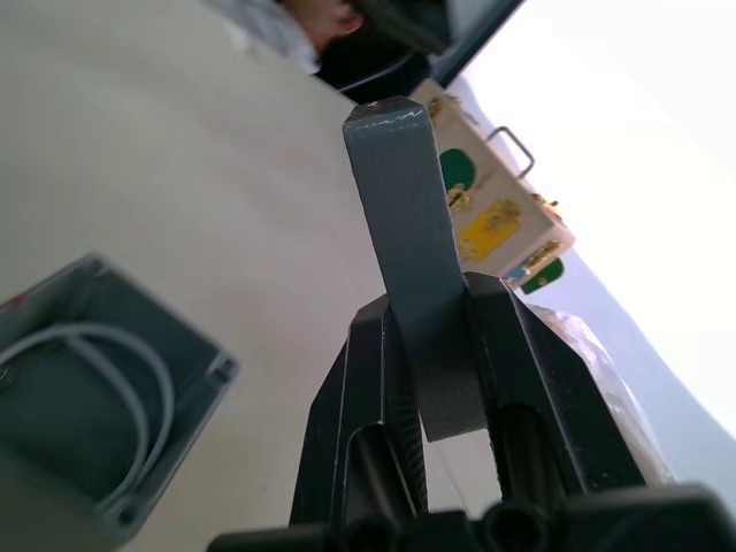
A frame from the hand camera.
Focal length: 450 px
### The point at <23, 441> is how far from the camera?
I'd say 14.6 centimeters.

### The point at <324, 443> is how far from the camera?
I'd say 6.2 centimeters.

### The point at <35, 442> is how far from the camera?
I'd say 14.7 centimeters.

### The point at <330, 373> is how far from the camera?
I'd say 7.4 centimeters.

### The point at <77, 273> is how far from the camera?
I'd say 16.3 centimeters.

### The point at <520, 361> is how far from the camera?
I'd say 6.4 centimeters.

